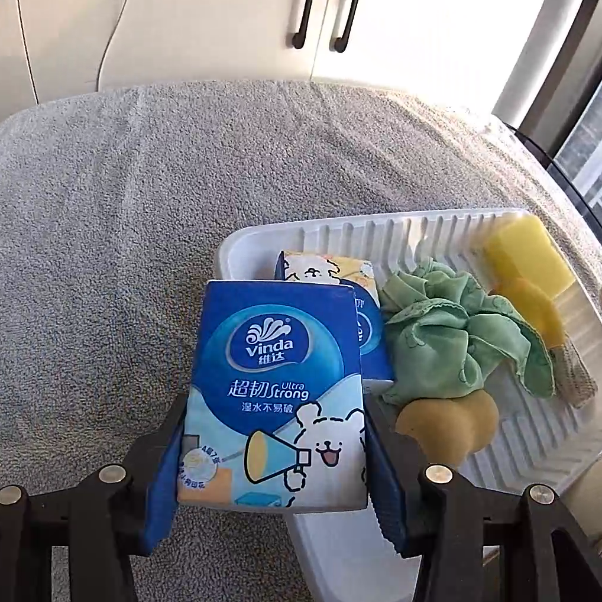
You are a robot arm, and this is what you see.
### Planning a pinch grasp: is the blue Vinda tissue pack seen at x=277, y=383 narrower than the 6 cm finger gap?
Yes

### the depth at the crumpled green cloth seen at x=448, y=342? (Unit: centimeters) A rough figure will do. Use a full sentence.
The depth of the crumpled green cloth seen at x=448, y=342 is 15 cm.

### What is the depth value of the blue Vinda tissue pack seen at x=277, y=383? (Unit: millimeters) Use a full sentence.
The estimated depth of the blue Vinda tissue pack seen at x=277, y=383 from the camera is 101 mm.

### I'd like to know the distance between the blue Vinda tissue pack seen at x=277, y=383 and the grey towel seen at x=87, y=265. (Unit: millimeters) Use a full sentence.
As the crow flies, the blue Vinda tissue pack seen at x=277, y=383 to the grey towel seen at x=87, y=265 is 158 mm.

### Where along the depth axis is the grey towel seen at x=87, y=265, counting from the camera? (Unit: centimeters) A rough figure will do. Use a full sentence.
The grey towel seen at x=87, y=265 appears at a camera distance of 20 cm.

